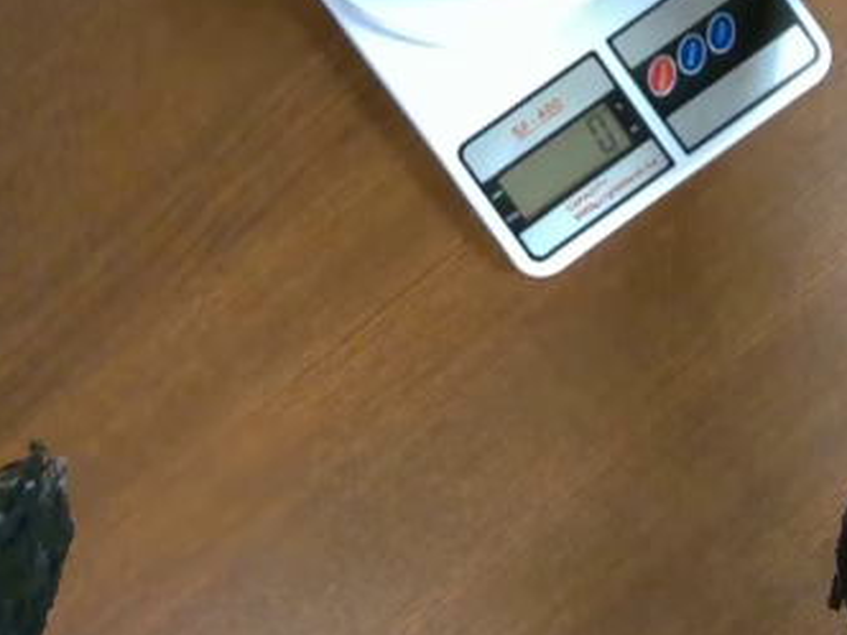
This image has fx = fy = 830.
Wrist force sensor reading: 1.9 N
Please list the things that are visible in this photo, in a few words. Digital scale, brown surface, dark gripper tips
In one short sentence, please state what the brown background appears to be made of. The brown background appears to be made of wood.
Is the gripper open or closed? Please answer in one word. Open
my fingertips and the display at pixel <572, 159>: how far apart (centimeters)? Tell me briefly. Right now, the display at pixel <572, 159> is 24.1 centimeters from the gripper tips.
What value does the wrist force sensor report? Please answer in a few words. 1.9 N
